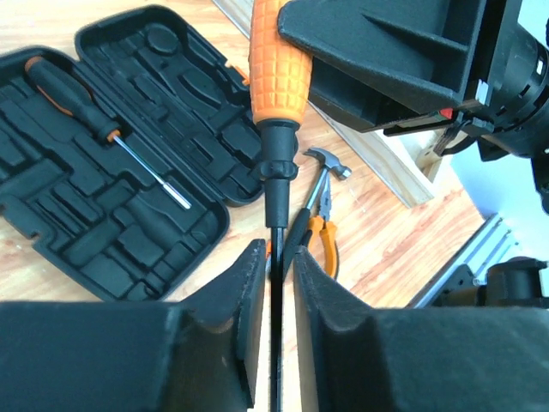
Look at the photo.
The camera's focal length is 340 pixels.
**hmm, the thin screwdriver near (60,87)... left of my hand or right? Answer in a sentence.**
For alignment with the thin screwdriver near (60,87), the direction of travel is left.

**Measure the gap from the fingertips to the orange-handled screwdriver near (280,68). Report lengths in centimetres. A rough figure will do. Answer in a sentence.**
The Euclidean distance from the gripper fingertips to the orange-handled screwdriver near (280,68) is 8 cm.

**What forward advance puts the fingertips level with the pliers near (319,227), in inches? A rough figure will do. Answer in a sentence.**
The forward distance from the fingertips along the approach axis to the pliers near (319,227) is 7 in.

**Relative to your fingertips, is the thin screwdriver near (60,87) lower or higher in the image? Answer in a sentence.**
In the image, the thin screwdriver near (60,87) appears higher than the fingertips.

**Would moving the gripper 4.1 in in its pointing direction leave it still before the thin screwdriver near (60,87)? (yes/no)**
yes

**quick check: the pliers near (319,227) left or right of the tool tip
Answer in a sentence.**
Relative to my fingers, the pliers near (319,227) is on my right.

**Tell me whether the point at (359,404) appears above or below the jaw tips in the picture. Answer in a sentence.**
In the picture, the point at (359,404) is below the jaw tips.

